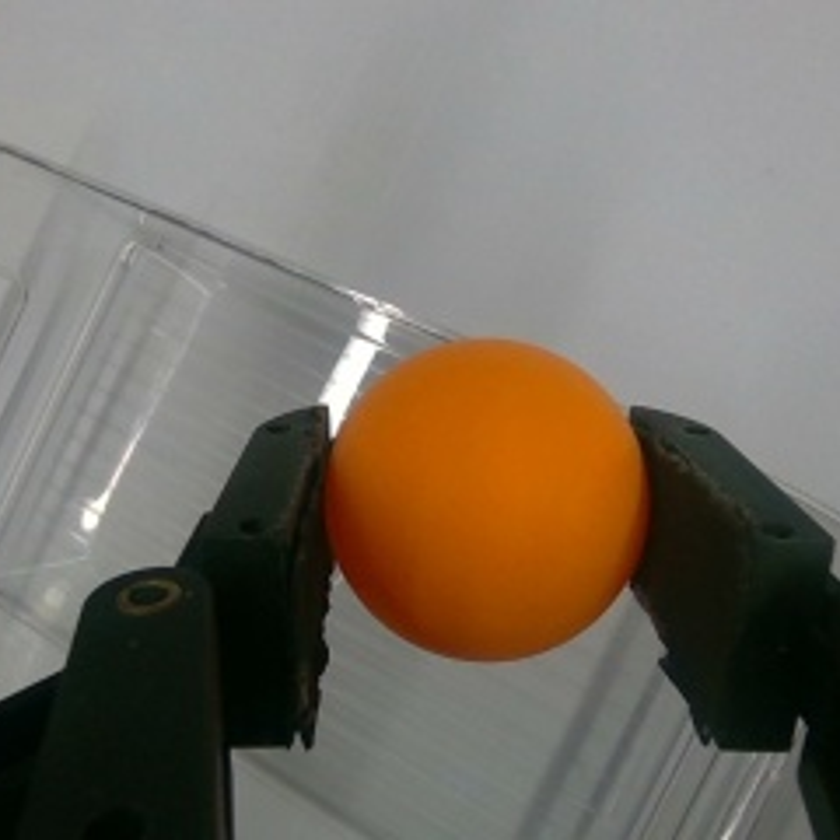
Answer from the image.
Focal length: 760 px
Width-wise, the orange ball at pixel column 488, row 491 comes in at 35 mm.
Measured from the camera, the orange ball at pixel column 488, row 491 is 74 mm away.
